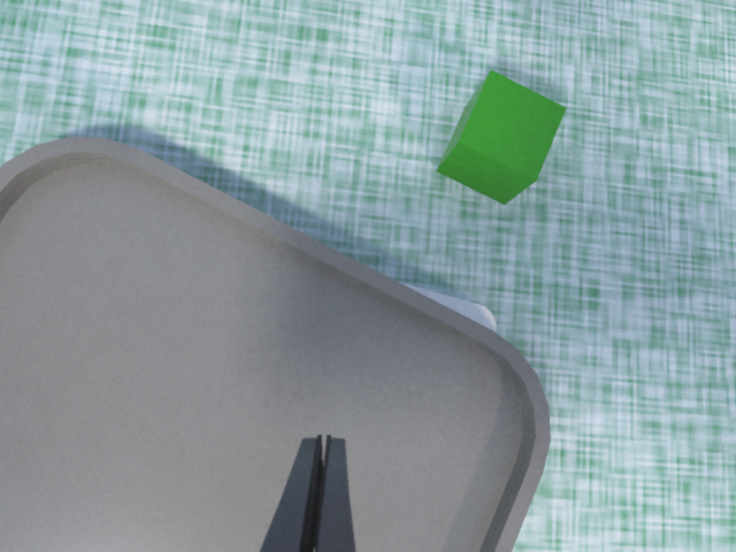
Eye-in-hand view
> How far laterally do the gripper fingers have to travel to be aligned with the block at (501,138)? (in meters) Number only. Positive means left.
-0.054
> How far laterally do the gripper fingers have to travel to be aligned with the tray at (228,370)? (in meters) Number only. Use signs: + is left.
0.042
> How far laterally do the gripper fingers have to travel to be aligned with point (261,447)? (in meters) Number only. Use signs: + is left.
0.029
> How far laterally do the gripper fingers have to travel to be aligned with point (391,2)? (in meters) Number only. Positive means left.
-0.016
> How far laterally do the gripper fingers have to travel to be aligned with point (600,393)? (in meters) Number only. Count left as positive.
-0.098
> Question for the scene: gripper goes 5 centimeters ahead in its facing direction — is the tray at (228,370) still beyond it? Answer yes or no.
Yes.
